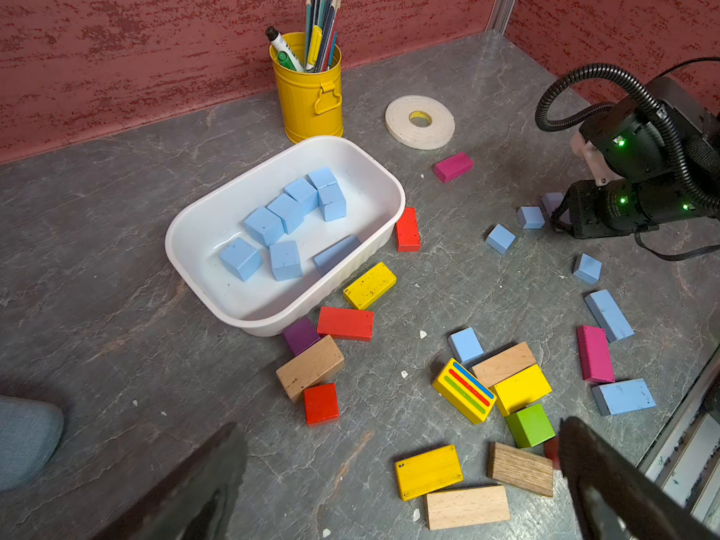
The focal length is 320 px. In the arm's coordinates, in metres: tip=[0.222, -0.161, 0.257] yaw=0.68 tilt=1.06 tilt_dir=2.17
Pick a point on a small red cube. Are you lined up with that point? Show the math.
Small red cube: pixel (319, 397)
Going straight down, the gripper lands at: (368, 464)
Error right in the image ≈ -0.049 m
Error up in the image ≈ 0.049 m
Image right, in the arm's axes = (cos(yaw), sin(yaw)) = (cos(0.68), sin(0.68)) = (0.778, 0.629)
Image up, in the arm's axes = (-sin(yaw), cos(yaw)) = (-0.629, 0.778)
Move = error right × image right + error up × image up = -0.049 × (0.778, 0.629) + 0.049 × (-0.629, 0.778) = (-0.069, 0.007) m
Goal = tip + move = (0.222, -0.161) + (-0.069, 0.007) = (0.153, -0.154) m
Length of the move = √((-0.069)² + 0.007²) = 0.069 m
Lined up (within 0.02 m)? 0.069 ≥ 0.02, so no
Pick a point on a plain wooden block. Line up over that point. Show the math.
Plain wooden block: pixel (464, 507)
Going straight down, the gripper lands at: (368, 464)
Error right in the image ≈ 0.087 m
Error up in the image ≈ -0.031 m
Image right, in the arm's axes = (cos(yaw), sin(yaw)) = (cos(0.68), sin(0.68)) = (0.778, 0.629)
Image up, in the arm's axes = (-sin(yaw), cos(yaw)) = (-0.629, 0.778)
Move = error right × image right + error up × image up = 0.087 × (0.778, 0.629) + (-0.031) × (-0.629, 0.778) = (0.087, 0.031) m
Goal = tip + move = (0.222, -0.161) + (0.087, 0.031) = (0.309, -0.130) m
Length of the move = √(0.087² + 0.031²) = 0.092 m
Lined up before the move (within 0.02 m)? 0.092 ≥ 0.02, so no
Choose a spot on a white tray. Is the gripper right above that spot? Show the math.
White tray: pixel (260, 305)
Going straight down, the gripper lands at: (368, 464)
Error right in the image ≈ -0.130 m
Error up in the image ≈ 0.143 m
Image right, in the arm's axes = (cos(yaw), sin(yaw)) = (cos(0.68), sin(0.68)) = (0.778, 0.629)
Image up, in the arm's axes = (-sin(yaw), cos(yaw)) = (-0.629, 0.778)
Move = error right × image right + error up × image up = -0.130 × (0.778, 0.629) + 0.143 × (-0.629, 0.778) = (-0.191, 0.029) m
Goal = tip + move = (0.222, -0.161) + (-0.191, 0.029) = (0.031, -0.132) m
Length of the move = √((-0.191)² + 0.029²) = 0.193 m
Lined up (within 0.02 m)? 0.193 ≥ 0.02, so no
